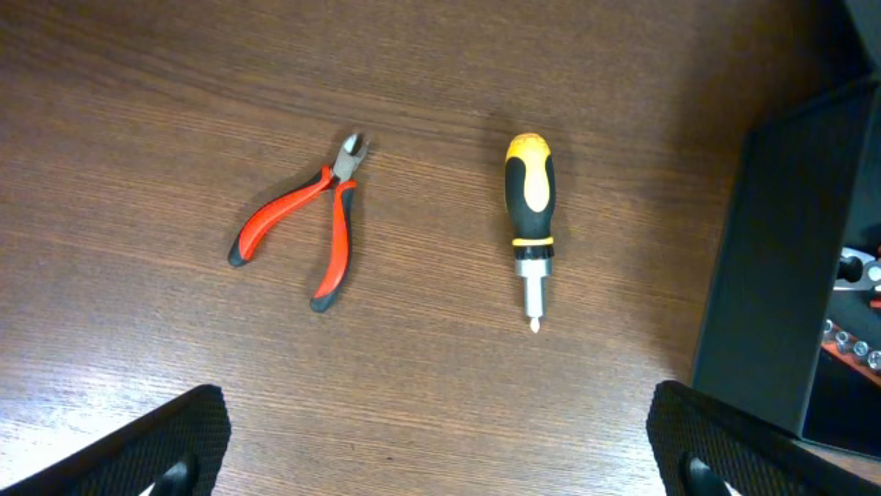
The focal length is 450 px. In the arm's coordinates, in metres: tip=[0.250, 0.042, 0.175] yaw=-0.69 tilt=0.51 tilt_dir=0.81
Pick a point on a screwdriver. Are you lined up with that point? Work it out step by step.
Screwdriver: pixel (530, 192)
Spot straight below the gripper: (428, 318)
Offset right in the picture ≈ 0.058 m
Offset up in the picture ≈ 0.076 m
Picture right, in the arm's axes = (cos(yaw), sin(yaw)) = (cos(-0.69), sin(-0.69)) = (0.771, -0.637)
Picture up, in the arm's axes = (-sin(yaw), cos(yaw)) = (0.637, 0.771)
Move = offset right * picture right + offset up * picture up = 0.058 * (0.771, -0.637) + 0.076 * (0.637, 0.771) = (0.093, 0.022) m
New position = tip + move = (0.250, 0.042) + (0.093, 0.022) = (0.343, 0.064) m
Length of the move = sqrt(0.093^2 + 0.022^2) = 0.096 m
Lined up (within 0.02 m)? 0.096 >= 0.02, so no
